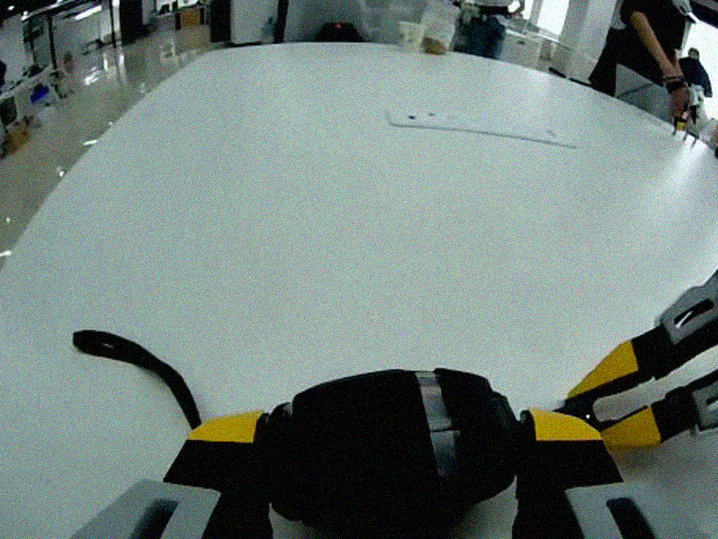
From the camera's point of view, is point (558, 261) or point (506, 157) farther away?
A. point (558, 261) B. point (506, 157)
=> B
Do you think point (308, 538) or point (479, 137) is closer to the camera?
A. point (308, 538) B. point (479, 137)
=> A
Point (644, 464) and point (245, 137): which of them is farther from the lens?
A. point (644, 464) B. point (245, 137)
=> B
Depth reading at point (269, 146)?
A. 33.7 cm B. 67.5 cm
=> A
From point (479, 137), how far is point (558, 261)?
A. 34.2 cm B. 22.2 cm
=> B
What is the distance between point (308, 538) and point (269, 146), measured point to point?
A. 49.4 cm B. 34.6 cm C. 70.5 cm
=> B
